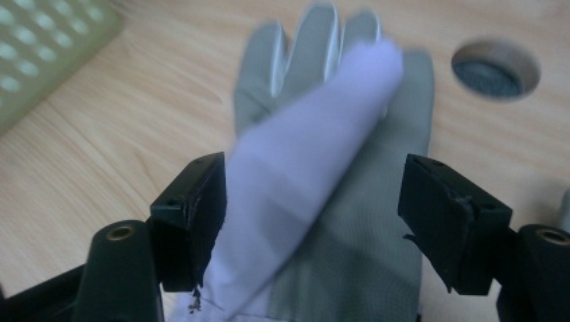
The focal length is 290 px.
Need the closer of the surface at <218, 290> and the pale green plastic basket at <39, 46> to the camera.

surface at <218, 290>

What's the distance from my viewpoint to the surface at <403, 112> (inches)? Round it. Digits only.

7

